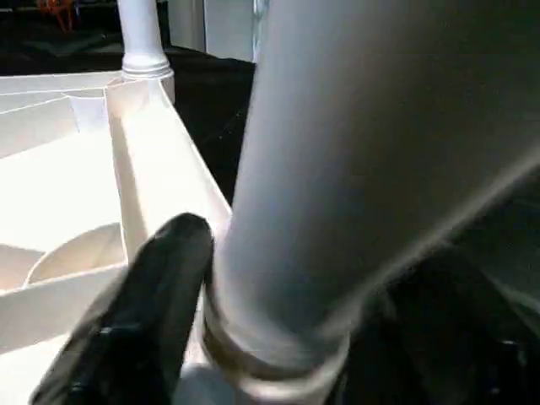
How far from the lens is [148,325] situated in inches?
2.22

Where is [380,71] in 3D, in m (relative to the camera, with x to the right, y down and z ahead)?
(0.013, -0.015, 0.038)

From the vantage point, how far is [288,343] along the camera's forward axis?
3.31 inches

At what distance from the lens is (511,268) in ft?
0.700

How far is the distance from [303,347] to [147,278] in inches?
1.74

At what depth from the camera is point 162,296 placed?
0.206ft

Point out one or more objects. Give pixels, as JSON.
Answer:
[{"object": "tilted leg", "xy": [354, 152]}]

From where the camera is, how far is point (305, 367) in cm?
9.0

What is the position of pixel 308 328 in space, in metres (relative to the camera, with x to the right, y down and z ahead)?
(0.009, 0.030, 0.079)

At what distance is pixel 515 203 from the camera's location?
27.4cm

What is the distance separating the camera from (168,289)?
6.5 cm

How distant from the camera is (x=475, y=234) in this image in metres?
0.243
